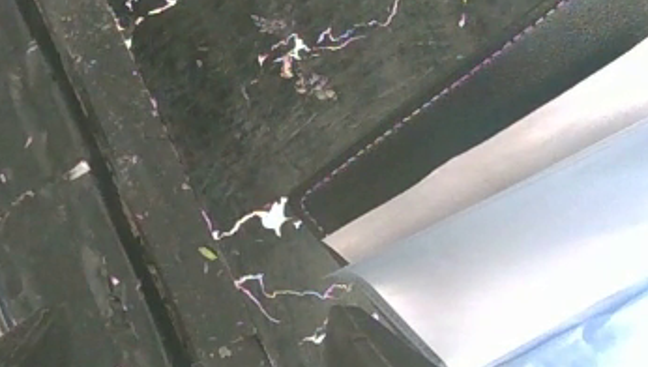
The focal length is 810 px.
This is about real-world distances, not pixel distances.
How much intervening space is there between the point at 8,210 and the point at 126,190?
5.5 cm

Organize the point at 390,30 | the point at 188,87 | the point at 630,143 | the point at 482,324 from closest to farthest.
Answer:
the point at 630,143 → the point at 482,324 → the point at 390,30 → the point at 188,87

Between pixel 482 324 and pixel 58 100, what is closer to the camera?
pixel 482 324

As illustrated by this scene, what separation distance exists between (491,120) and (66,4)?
0.555ft

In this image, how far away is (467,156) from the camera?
19.5 cm

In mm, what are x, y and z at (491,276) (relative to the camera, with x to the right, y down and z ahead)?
(42, 24, 215)

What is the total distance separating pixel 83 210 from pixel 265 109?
8.4 cm

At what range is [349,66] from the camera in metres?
0.25

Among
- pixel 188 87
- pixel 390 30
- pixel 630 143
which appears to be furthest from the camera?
pixel 188 87

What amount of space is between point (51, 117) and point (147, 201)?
0.05 meters

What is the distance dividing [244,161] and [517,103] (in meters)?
0.10

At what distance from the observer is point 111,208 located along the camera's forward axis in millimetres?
289

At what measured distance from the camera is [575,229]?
20.6 cm

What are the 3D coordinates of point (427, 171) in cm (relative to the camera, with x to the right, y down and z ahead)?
(2.4, -0.3, 20.2)

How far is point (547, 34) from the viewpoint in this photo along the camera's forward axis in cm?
19.7

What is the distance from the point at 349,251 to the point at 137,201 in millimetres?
107

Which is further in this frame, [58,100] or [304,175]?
[58,100]

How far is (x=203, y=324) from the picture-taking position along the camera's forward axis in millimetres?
277

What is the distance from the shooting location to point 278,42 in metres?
0.26

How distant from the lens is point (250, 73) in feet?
0.86

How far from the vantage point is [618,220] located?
0.676 ft

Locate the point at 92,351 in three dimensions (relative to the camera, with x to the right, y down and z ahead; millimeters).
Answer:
(-87, 63, 293)

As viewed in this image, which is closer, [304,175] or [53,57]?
[304,175]
